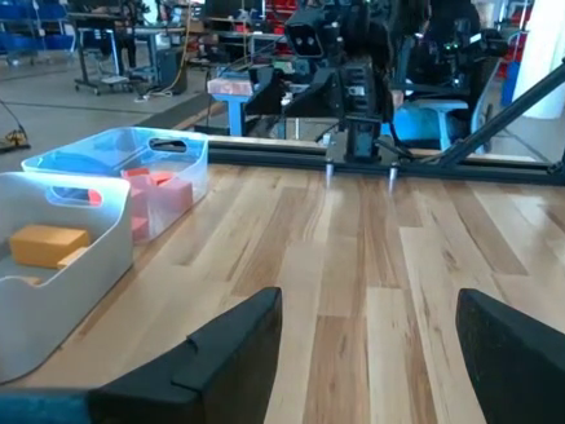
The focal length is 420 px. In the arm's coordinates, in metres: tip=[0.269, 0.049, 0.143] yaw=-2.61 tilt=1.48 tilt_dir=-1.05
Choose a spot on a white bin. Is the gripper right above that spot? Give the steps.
White bin: pixel (16, 317)
Spot straight below the gripper: below the image
Gap right in the image ≈ -0.214 m
Gap up in the image ≈ 0.128 m
Image right, in the arm's axes = (cos(yaw), sin(yaw)) = (cos(-2.61), sin(-2.61)) = (-0.862, -0.507)
Image up, in the arm's axes = (-sin(yaw), cos(yaw)) = (0.507, -0.862)
Move = gap right × image right + gap up × image up = -0.214 × (-0.862, -0.507) + 0.128 × (0.507, -0.862) = (0.249, -0.002) m
New position = tip + move = (0.269, 0.049) + (0.249, -0.002) = (0.518, 0.047) m
Length of the move = √(0.249² + (-0.002)²) = 0.249 m
Lined up (within 0.02 m)? 0.249 ≥ 0.02, so no
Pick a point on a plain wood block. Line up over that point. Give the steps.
Plain wood block: pixel (42, 243)
Spot straight below the gripper: below the image
Gap right in the image ≈ -0.287 m
Gap up in the image ≈ 0.260 m
Image right, in the arm's axes = (cos(yaw), sin(yaw)) = (cos(-2.61), sin(-2.61)) = (-0.862, -0.507)
Image up, in the arm's axes = (-sin(yaw), cos(yaw)) = (0.507, -0.862)
Move = gap right × image right + gap up × image up = -0.287 × (-0.862, -0.507) + 0.260 × (0.507, -0.862) = (0.379, -0.079) m
New position = tip + move = (0.269, 0.049) + (0.379, -0.079) = (0.648, -0.030) m
Length of the move = √(0.379² + (-0.079)²) = 0.387 m
Lined up before moving (within 0.02 m)? 0.387 ≥ 0.02, so no
